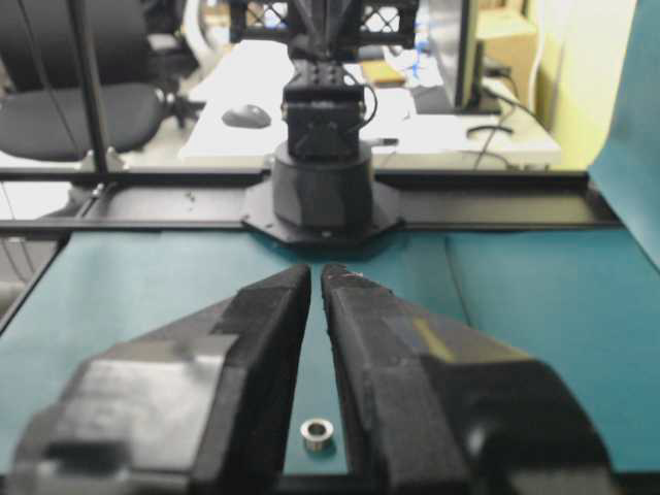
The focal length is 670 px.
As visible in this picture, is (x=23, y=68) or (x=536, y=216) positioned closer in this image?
(x=536, y=216)

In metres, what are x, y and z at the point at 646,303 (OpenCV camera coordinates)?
(0.251, 0.037, 0.524)

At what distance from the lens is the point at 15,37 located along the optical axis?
1.611 metres

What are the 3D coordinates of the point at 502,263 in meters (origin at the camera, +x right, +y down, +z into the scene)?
(0.157, 0.006, 0.594)

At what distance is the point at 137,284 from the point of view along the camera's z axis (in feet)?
1.914

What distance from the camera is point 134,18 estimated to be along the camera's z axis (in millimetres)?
1713

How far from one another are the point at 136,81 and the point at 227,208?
4.075ft

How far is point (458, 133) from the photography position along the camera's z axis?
3.315 feet

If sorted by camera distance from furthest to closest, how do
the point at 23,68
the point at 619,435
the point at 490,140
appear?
the point at 23,68 > the point at 490,140 > the point at 619,435

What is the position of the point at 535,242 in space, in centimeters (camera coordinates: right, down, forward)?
(19.4, -1.3, 61.9)

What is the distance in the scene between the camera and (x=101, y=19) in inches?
66.28

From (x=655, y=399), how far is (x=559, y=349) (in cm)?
7.3

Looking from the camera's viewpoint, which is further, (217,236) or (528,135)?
(528,135)

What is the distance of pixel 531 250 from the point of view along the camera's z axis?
60.9 centimetres

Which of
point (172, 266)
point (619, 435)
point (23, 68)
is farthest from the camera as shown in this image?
point (23, 68)

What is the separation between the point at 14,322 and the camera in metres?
0.553

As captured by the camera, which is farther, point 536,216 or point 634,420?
point 536,216

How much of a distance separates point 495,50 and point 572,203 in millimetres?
1259

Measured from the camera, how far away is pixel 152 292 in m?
0.569

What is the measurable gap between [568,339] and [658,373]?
0.064 m

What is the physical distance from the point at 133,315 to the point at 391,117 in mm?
682

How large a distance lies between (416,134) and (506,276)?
0.495 meters

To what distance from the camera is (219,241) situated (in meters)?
0.633
